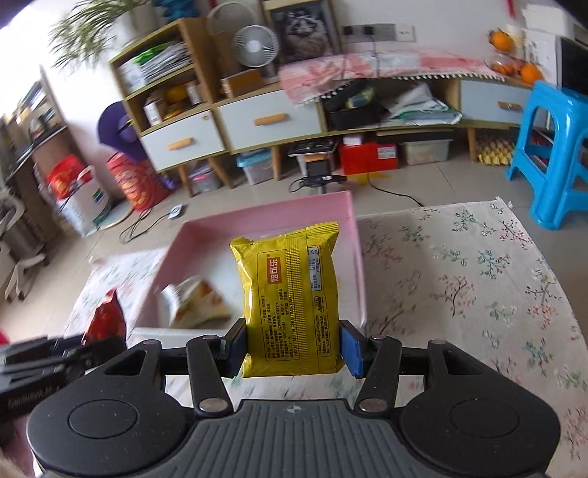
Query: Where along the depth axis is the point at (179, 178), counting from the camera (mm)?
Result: Approximately 1218 mm.
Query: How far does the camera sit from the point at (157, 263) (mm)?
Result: Approximately 414 mm.
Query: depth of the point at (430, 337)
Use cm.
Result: Approximately 23.1 cm.
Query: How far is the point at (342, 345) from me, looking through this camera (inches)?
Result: Approximately 4.8 in.
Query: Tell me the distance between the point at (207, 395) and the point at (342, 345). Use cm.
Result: Approximately 7.6 cm.
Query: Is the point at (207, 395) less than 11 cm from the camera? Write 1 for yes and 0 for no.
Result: 1
